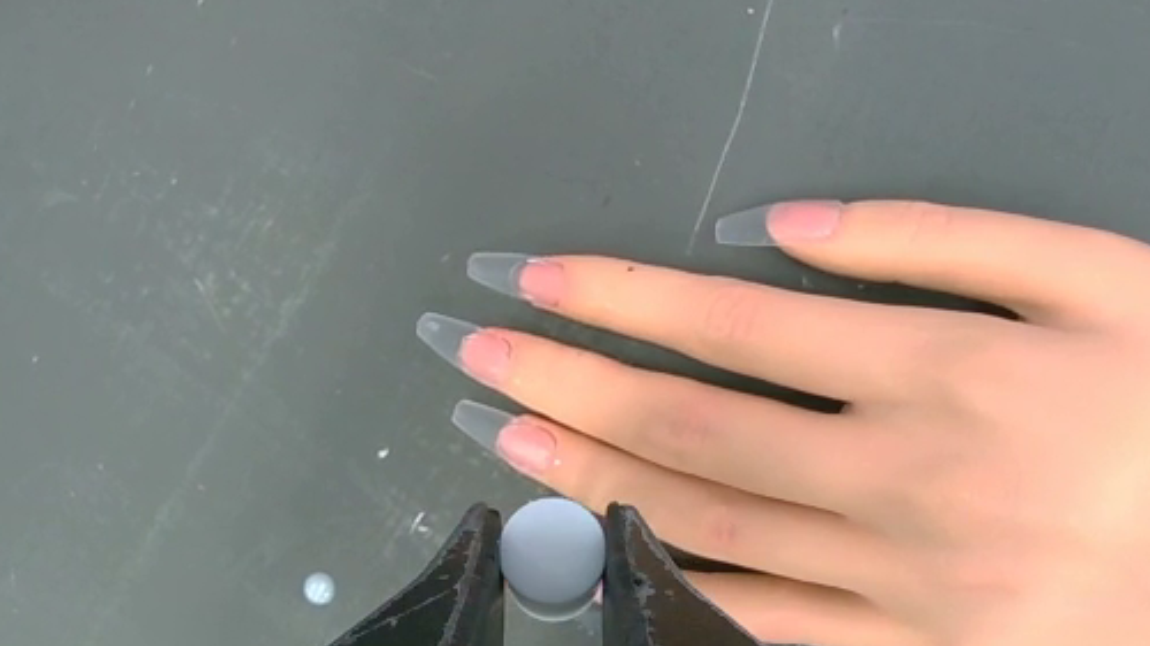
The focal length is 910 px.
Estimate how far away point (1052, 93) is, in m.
0.186
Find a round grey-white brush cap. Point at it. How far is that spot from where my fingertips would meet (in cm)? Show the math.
Where the fingertips would meet: at (559, 525), depth ≈ 14.9 cm
Round grey-white brush cap: at (553, 550), depth ≈ 12.7 cm
Forward = object depth − fingertip depth = 12.7 − 14.9 = -2.2 cm
Right of the fingertips ≈ 0.0 cm
Down from the fingertips ≈ 0.1 cm
Distance = √(forward² + right² + down²) = √((-2.2)² + 0.0² + 0.1²) = 2.2 cm
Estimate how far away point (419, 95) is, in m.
0.195
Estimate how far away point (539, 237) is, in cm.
19.2
